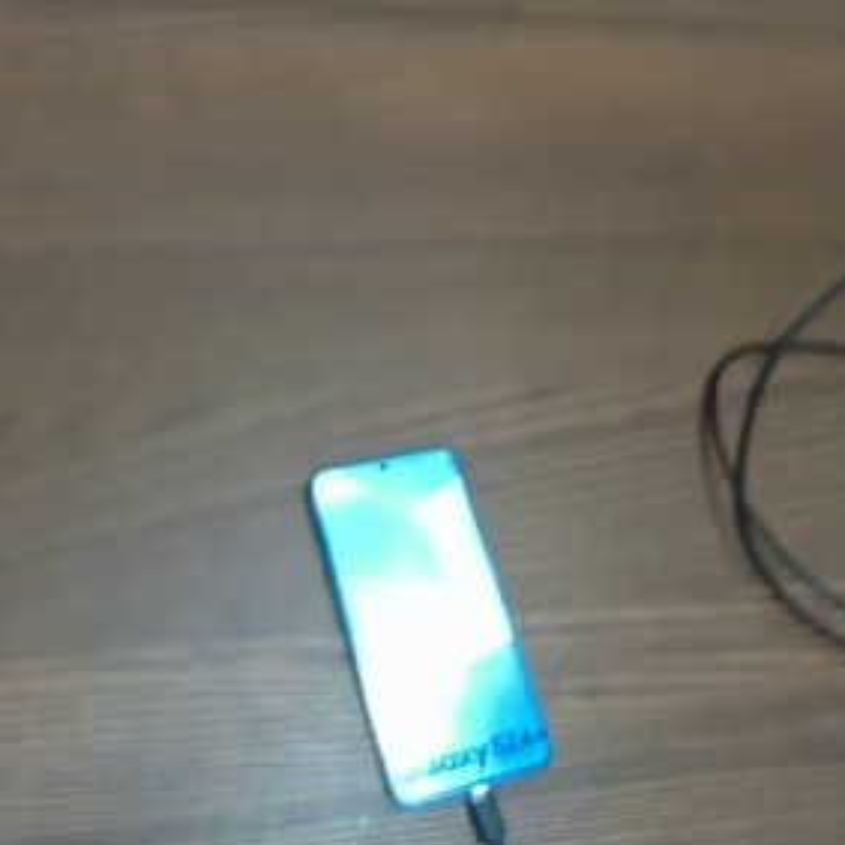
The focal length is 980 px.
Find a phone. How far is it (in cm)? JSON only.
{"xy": [450, 699], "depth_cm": 43.1}
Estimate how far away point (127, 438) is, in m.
0.45
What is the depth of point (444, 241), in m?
0.53
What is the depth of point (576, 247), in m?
0.54
